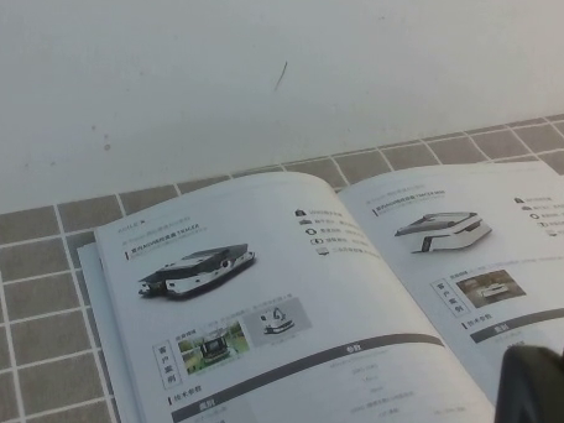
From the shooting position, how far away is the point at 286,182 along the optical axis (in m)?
0.58

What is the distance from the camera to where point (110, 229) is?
0.57 metres

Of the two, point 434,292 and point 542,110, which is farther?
point 542,110

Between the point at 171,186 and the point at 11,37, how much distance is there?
18.5 cm

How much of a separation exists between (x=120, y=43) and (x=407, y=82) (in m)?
0.27

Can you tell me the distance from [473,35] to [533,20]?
0.07 m

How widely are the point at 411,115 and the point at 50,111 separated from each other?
33.3cm

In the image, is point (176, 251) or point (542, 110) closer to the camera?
point (176, 251)

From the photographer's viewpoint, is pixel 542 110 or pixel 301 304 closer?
pixel 301 304

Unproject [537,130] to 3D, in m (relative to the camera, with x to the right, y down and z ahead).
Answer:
(0.258, -0.082, 0.756)

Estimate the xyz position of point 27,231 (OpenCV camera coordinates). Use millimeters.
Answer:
(-197, 16, 575)

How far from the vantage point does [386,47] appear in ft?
2.10

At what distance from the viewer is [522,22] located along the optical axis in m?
0.69

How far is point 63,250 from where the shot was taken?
22.07 inches

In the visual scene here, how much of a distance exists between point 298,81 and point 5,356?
317 mm

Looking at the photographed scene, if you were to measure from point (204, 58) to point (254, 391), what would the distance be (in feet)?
0.88

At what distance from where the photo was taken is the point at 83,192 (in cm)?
61.0

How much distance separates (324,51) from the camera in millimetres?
616

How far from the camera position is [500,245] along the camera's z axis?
1.861ft

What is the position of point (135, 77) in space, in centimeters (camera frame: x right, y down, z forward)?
(-11.1, -10.2, 56.1)

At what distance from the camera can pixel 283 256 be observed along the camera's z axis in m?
0.51
